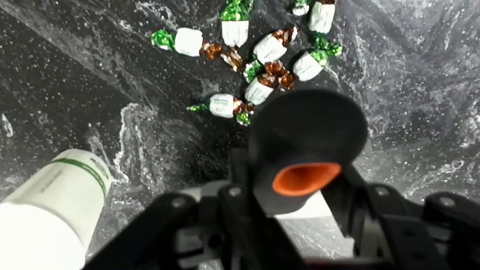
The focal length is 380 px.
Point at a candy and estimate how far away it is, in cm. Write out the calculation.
Pixel: (235, 33)
Edge pixels: (220, 18), (248, 18)
Apparent size = 248 − 220 = 28 px
True size ≈ 2.2 cm
Distance = focal length × true size / apparent size = 380 × 2.2 / 28 = 29.9 cm
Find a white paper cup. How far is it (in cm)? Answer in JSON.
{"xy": [42, 224], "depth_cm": 28.0}
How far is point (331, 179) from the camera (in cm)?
15.4
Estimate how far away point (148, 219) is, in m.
0.110
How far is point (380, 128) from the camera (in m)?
0.344
